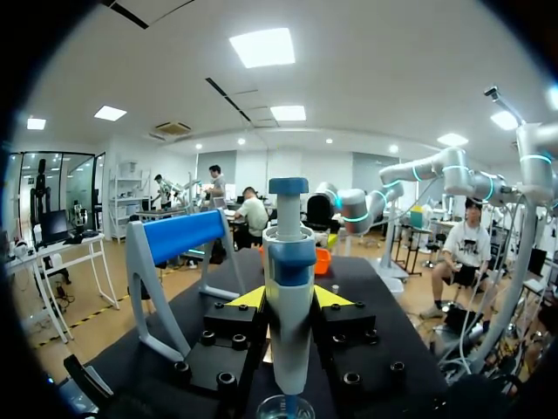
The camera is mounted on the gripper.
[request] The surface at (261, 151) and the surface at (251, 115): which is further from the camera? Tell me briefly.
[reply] The surface at (261, 151) is farther.
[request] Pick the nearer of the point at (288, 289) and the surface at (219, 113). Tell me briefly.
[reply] Looks like the point at (288, 289).
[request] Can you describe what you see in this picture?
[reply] A gripper holds a grey and blue tool over a dark tabletop in a bright lab, with robot arms, desks and several people in the background.
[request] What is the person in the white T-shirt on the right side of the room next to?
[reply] The person is next to a robot arm with trailing cables.
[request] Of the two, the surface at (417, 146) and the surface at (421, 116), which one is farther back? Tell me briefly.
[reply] That's the surface at (417, 146).
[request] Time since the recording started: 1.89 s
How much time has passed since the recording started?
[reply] 1.89 s
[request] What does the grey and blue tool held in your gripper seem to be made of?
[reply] It seems to be made of plastic.
